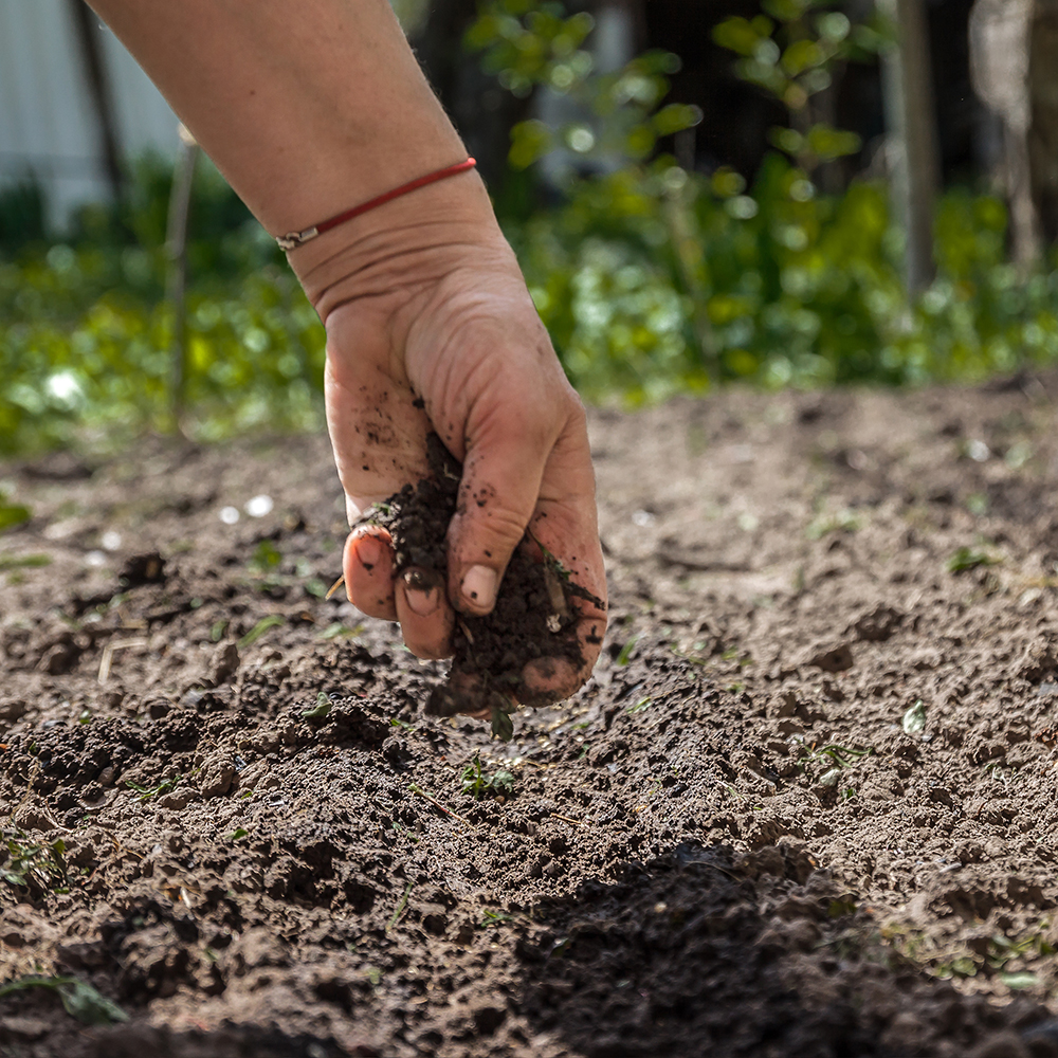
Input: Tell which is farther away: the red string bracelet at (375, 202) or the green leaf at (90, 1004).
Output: The red string bracelet
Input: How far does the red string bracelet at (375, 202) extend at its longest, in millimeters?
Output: Roughly 63 millimeters
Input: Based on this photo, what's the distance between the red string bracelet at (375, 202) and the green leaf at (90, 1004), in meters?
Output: Roughly 0.236 meters
